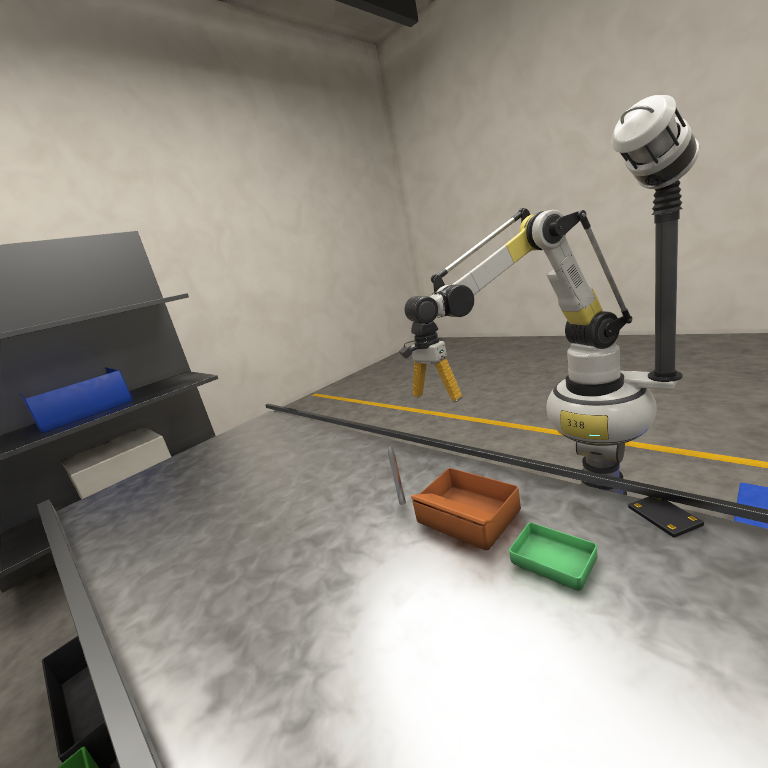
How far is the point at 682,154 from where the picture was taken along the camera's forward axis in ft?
3.17

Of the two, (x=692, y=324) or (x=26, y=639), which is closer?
(x=26, y=639)

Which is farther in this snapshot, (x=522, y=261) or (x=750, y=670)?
(x=522, y=261)

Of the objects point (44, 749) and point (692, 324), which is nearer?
point (44, 749)

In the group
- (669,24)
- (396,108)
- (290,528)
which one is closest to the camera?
(290,528)

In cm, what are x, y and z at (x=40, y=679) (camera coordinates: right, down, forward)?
(-163.9, 141.0, 187.1)

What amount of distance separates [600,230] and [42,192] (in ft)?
18.33

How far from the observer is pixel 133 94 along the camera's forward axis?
3.67m

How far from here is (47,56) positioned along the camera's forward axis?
3.23 m

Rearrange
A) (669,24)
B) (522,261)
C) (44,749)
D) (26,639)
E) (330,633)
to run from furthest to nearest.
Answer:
1. (522,261)
2. (669,24)
3. (26,639)
4. (44,749)
5. (330,633)

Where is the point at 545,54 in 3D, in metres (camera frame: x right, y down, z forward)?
(1.806, -3.685, 4.384)

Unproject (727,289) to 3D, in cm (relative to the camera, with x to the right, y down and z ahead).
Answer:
(356.5, -98.1, 406.9)

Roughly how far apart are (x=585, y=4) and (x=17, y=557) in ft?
21.76

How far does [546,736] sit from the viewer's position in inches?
22.24

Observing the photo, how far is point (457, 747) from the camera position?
575mm

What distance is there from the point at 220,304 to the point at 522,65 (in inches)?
175.41

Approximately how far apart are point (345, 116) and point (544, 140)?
266.8cm

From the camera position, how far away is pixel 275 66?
15.209 ft

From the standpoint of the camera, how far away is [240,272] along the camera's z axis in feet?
14.81

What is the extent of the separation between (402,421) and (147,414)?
217.4 cm

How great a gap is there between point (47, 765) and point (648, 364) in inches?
190.73

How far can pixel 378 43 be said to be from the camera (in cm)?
566.0

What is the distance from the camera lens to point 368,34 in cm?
538.1
